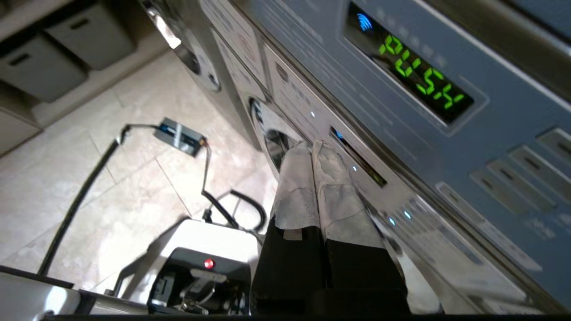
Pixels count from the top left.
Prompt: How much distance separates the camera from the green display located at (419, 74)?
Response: Around 124 millimeters.

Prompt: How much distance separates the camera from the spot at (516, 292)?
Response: Around 197 millimeters.

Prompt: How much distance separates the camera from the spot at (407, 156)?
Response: Around 182 millimeters.

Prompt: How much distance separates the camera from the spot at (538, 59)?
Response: Around 81 millimeters.

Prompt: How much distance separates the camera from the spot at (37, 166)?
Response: Around 1328 millimeters.

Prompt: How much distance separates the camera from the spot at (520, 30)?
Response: Around 80 millimeters.

